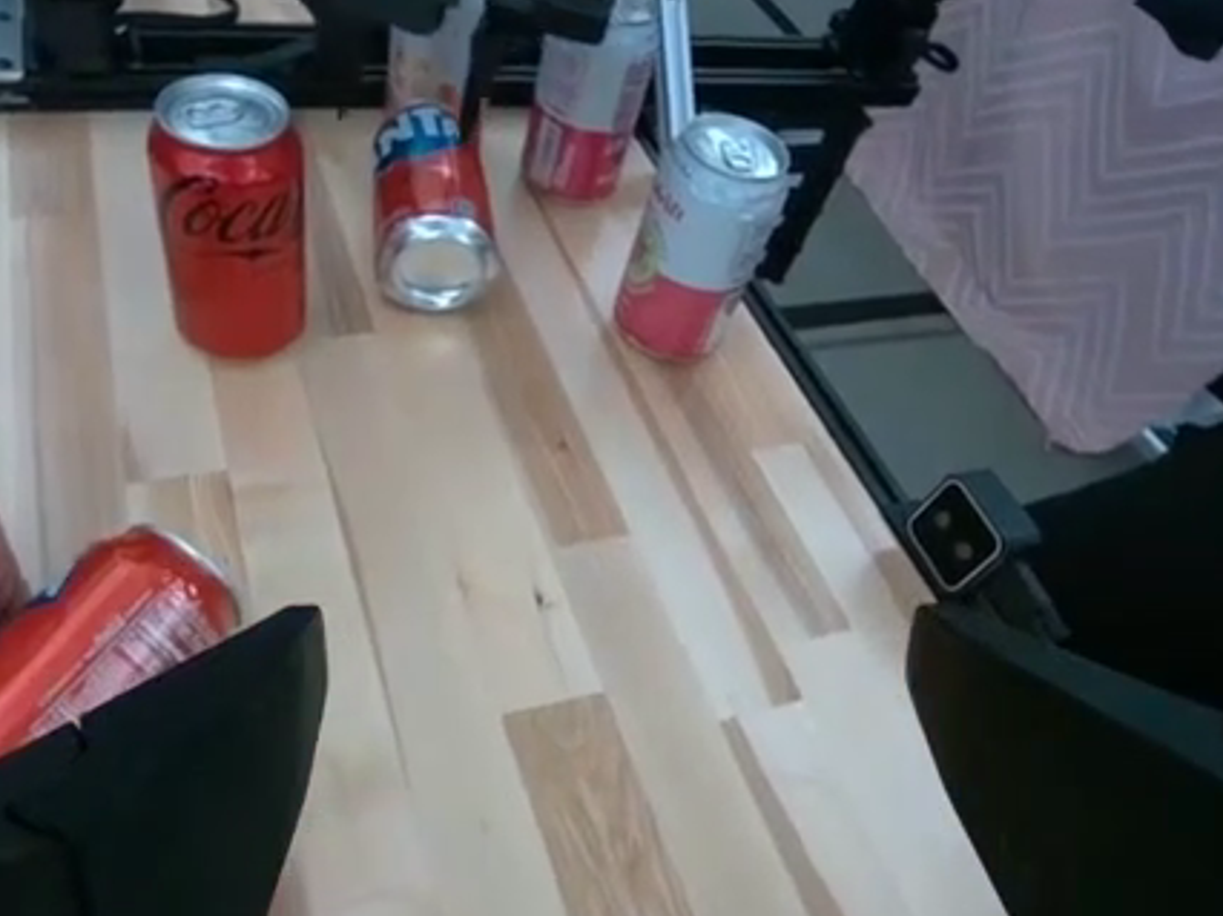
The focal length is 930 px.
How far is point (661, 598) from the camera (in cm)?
43.2
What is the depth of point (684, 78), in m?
0.64
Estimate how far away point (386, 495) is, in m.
0.44
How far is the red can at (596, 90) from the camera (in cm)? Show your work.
Physical span ≈ 6.7 cm
Opposite edges: (538, 73), (640, 103)
Apparent span = √((640 − 538)² + (103 − 73)²) = 106 px
Distance from the camera = focal length × physical span / apparent span = 930 × 6.7 / 106 = 58.8 cm
